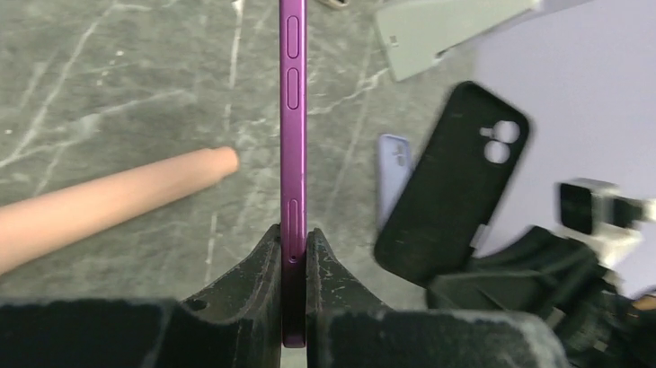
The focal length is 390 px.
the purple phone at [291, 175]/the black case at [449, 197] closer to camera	The purple phone.
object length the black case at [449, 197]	0.149 meters.
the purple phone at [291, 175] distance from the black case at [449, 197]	0.201 meters.
